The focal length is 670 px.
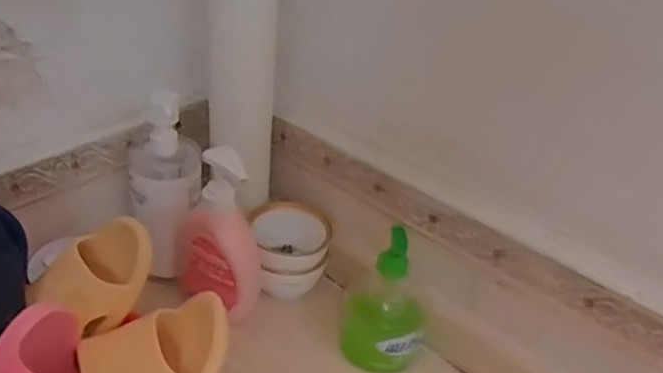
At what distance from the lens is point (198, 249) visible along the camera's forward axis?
2.291 ft

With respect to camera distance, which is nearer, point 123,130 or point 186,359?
point 186,359

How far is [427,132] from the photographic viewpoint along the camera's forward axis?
0.721 metres

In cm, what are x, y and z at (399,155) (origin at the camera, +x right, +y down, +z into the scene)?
(6.9, -3.2, 73.1)

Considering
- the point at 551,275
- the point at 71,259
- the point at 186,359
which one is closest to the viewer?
the point at 186,359

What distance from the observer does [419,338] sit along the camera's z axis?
27.71 inches

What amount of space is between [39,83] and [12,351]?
0.334 m

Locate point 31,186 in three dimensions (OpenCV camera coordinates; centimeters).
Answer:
(-33.1, -0.1, 70.3)

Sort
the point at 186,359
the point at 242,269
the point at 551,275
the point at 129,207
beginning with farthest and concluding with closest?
the point at 129,207 → the point at 242,269 → the point at 551,275 → the point at 186,359

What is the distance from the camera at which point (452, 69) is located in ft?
2.393

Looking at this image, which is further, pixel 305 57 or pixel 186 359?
pixel 305 57

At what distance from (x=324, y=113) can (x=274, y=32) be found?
0.104 meters

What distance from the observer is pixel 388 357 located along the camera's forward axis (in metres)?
0.698

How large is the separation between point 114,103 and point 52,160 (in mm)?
210

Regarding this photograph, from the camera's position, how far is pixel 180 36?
818 mm

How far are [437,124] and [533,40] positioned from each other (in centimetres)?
11.5

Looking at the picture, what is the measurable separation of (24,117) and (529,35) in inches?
20.10

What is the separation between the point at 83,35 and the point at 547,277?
57.7 cm

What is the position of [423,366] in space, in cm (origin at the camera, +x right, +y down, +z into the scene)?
(9.6, 19.3, 72.8)

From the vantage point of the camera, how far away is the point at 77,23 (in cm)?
76.7

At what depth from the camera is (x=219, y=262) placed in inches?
27.49

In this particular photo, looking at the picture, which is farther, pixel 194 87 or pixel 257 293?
pixel 194 87

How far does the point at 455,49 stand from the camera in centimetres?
73.5
